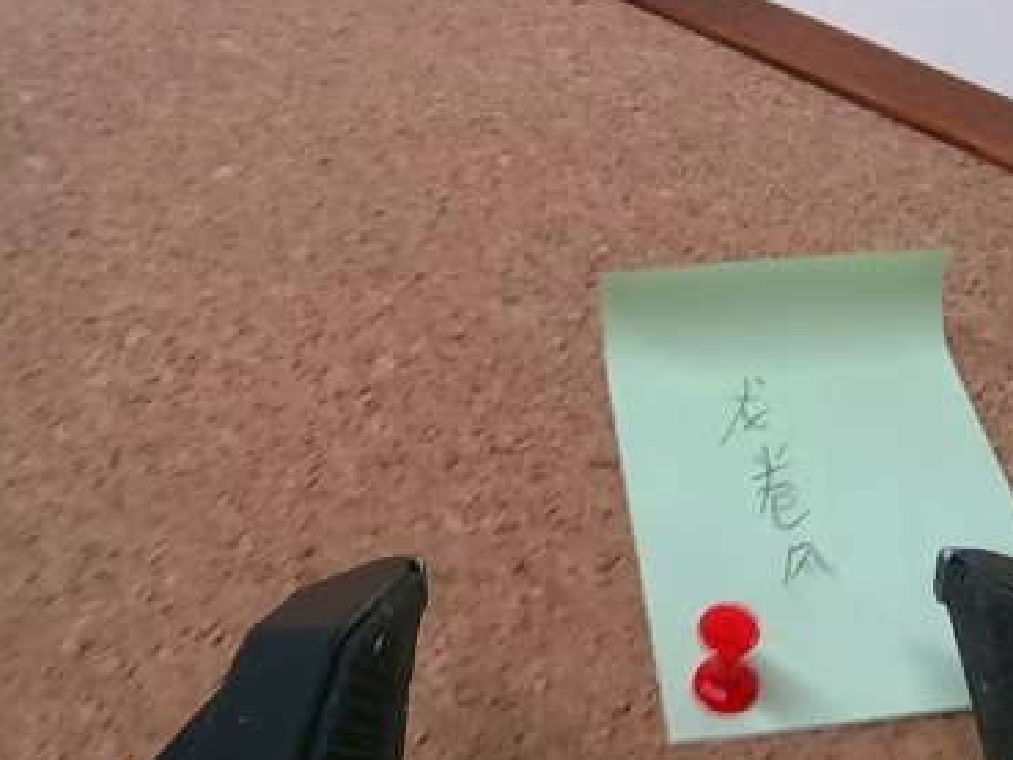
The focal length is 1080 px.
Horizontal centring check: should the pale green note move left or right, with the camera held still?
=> left
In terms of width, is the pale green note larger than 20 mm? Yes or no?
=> yes
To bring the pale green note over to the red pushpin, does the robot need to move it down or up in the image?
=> down
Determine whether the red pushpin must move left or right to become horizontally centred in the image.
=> left
